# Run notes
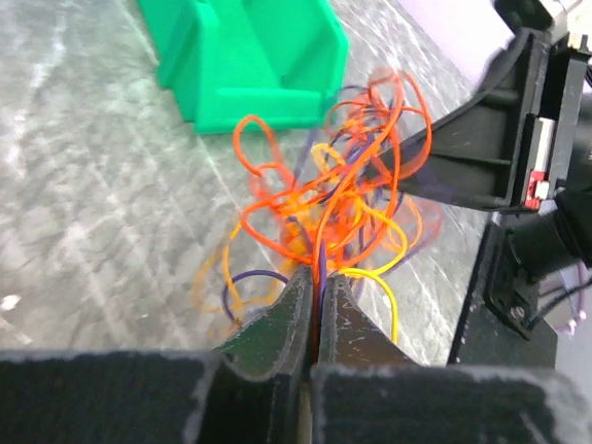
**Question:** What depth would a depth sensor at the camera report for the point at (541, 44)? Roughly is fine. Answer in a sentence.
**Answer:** Measured from the camera, the point at (541, 44) is 23 cm away.

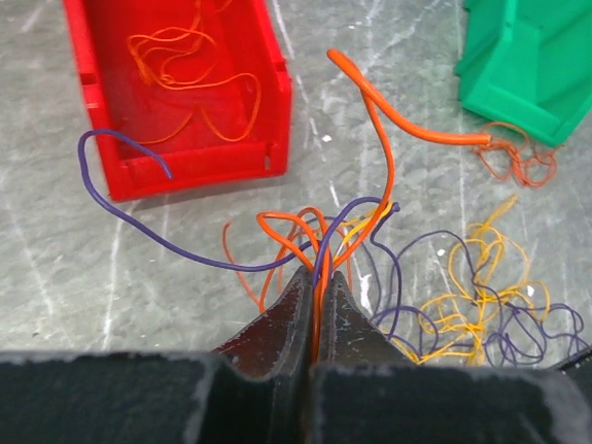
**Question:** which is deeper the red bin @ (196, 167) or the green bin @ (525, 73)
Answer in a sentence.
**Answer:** Between the red bin @ (196, 167) and the green bin @ (525, 73), the more distant from the lens is the green bin.

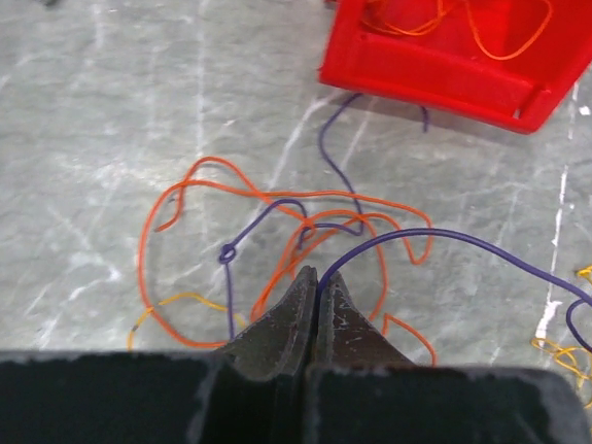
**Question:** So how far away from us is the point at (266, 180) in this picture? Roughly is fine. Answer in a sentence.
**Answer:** From the viewpoint of this photo, the point at (266, 180) is 23 cm away.

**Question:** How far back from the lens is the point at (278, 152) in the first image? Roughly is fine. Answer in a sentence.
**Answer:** Looking through the camera, the point at (278, 152) in the first image is about 36 cm away.

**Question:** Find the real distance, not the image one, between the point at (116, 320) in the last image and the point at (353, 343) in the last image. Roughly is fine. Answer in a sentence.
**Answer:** The point at (116, 320) in the last image and the point at (353, 343) in the last image are 17 cm apart.

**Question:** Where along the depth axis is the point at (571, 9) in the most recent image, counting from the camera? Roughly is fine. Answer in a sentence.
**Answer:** The range from the camera to the point at (571, 9) in the most recent image is 20 cm.

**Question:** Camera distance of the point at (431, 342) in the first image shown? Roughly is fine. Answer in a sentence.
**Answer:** The point at (431, 342) in the first image shown has a depth from the camera of 35 cm.

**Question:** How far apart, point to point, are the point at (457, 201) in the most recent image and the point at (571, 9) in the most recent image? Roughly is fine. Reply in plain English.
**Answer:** Straight-line distance, the point at (457, 201) in the most recent image to the point at (571, 9) in the most recent image: 11 cm.

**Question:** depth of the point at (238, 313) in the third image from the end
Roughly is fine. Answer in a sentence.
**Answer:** From where the picture was taken, the point at (238, 313) in the third image from the end is about 28 cm away.

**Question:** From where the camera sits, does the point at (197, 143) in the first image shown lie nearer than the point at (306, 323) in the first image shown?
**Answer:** No.

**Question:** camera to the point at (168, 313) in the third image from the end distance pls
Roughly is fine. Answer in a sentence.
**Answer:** As far as I can tell, the point at (168, 313) in the third image from the end is 26 cm from the camera.

